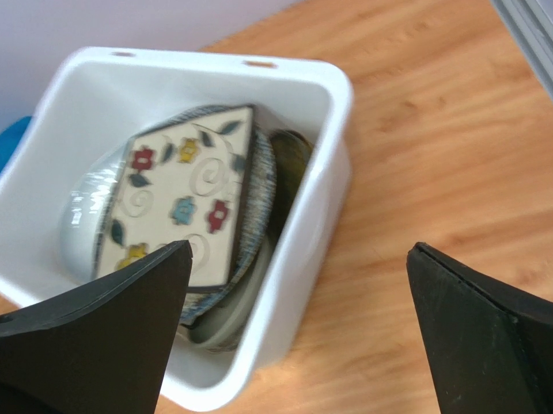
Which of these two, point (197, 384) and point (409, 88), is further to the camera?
point (409, 88)

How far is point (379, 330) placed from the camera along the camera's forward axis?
38.4cm

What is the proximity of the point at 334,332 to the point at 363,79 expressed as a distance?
0.326m

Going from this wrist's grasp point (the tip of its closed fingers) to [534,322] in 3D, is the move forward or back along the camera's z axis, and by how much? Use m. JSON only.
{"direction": "back", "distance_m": 0.084}

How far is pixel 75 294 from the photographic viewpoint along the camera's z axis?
0.094 metres

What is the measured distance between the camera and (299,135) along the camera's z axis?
0.409 meters

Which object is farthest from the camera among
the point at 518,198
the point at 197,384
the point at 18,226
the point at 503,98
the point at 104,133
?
the point at 104,133

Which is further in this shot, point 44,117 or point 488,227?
point 44,117

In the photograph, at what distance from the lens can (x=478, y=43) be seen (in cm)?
44.2

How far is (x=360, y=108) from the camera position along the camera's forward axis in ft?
1.574

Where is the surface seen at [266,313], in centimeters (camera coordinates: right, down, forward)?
(-0.7, 8.4, 29.3)

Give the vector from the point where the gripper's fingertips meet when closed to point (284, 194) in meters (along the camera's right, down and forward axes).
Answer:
(0.001, -0.030, 0.247)

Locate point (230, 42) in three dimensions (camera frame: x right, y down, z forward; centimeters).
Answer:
(-7.6, -27.4, 62.0)

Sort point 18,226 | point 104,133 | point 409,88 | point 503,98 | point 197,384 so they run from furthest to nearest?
point 104,133 > point 18,226 > point 409,88 > point 503,98 > point 197,384

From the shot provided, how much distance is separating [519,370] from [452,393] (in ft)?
0.126

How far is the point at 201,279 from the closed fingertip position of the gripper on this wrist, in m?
0.243

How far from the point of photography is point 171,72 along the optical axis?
1.443ft

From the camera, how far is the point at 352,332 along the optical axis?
1.294 feet

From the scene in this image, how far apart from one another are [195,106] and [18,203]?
0.875ft

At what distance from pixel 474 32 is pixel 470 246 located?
0.906 feet

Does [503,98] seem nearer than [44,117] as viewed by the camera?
Yes

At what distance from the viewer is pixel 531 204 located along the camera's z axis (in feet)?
1.191

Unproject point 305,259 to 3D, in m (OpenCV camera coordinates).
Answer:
(0.026, 0.046, 0.328)

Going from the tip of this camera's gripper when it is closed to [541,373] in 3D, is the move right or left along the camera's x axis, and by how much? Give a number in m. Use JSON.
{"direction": "right", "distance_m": 0.039}

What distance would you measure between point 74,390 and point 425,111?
455 mm

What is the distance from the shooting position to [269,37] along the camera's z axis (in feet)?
1.927

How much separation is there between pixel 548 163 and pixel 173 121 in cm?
43.7
